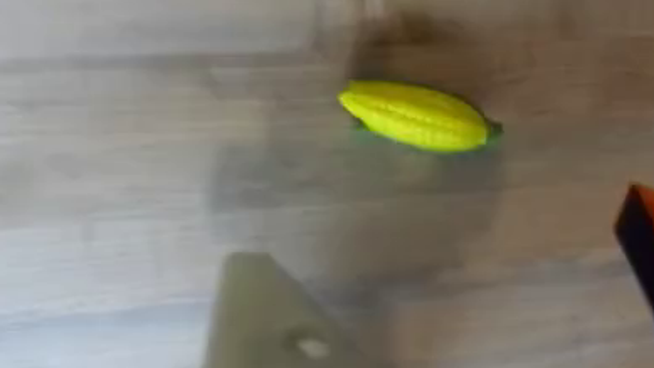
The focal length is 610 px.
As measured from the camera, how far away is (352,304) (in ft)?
1.238

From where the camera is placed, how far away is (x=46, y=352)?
34.9cm

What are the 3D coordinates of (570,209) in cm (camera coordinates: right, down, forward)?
(16.2, 1.7, 39.9)

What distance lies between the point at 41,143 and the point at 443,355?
27.2 cm

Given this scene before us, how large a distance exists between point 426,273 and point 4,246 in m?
0.246

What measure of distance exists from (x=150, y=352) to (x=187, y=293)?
1.58 inches

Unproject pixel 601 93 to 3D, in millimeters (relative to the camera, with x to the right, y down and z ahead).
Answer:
(182, -60, 402)

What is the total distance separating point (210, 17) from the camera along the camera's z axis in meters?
0.368

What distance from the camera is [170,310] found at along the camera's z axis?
0.360 meters

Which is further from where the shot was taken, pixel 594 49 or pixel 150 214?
pixel 594 49

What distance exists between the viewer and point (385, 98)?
352 mm

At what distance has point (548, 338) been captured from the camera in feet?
1.310

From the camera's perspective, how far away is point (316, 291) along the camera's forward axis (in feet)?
1.226

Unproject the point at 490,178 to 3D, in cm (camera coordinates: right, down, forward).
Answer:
(10.5, -0.3, 39.0)

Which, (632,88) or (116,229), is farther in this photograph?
(632,88)

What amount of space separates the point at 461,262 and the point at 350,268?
73 mm

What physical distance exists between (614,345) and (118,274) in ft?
1.069

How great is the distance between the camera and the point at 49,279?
13.73 inches

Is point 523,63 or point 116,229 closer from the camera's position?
point 116,229

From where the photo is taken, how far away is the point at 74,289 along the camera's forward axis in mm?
350

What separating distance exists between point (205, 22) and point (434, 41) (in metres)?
0.140
